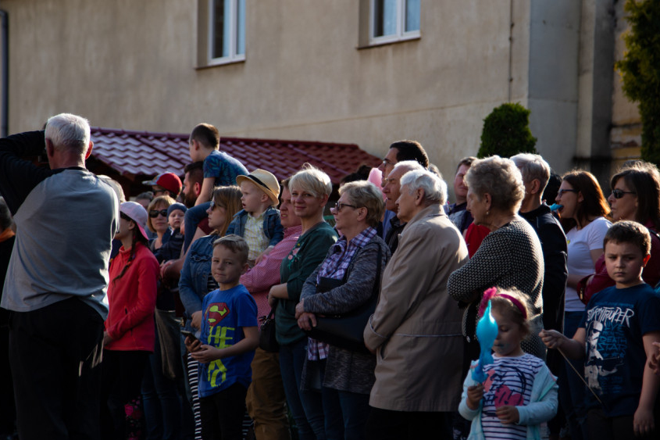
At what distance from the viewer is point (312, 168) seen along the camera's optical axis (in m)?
6.40

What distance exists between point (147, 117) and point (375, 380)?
1379 centimetres

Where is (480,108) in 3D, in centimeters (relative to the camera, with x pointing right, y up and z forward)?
(206, 152, 1289)

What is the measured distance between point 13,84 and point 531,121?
1336 cm

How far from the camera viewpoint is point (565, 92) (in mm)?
12593

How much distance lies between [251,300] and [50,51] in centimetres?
1578

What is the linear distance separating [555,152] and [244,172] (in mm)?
6031

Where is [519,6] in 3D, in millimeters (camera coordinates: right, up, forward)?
(2469, 2784, 12341)

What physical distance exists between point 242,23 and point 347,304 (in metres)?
12.4

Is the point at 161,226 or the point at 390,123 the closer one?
the point at 161,226

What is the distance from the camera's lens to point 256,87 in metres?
16.4

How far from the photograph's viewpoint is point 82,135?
5225 mm

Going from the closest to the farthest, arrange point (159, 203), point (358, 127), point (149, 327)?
point (149, 327) < point (159, 203) < point (358, 127)

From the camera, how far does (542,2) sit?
12.3m

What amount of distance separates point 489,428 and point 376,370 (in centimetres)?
83

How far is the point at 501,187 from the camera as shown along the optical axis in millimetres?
4847

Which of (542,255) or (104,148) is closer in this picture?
(542,255)

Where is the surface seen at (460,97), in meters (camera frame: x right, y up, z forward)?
(1.82, 1.71, 13.21)

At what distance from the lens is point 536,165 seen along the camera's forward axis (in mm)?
5832

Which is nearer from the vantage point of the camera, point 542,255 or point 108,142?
point 542,255

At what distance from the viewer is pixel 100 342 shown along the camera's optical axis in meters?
5.18

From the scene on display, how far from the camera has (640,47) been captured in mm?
10920

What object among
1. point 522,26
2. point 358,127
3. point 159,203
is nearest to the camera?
point 159,203
